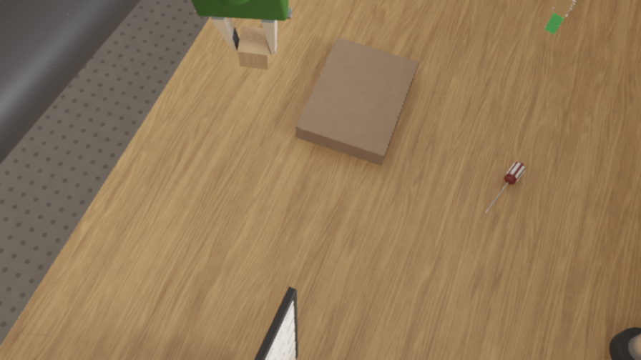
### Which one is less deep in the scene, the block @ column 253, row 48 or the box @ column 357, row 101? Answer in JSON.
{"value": "block"}

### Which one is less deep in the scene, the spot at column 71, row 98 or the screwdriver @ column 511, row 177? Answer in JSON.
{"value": "screwdriver @ column 511, row 177"}

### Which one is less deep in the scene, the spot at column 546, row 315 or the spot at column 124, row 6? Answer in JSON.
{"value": "spot at column 124, row 6"}

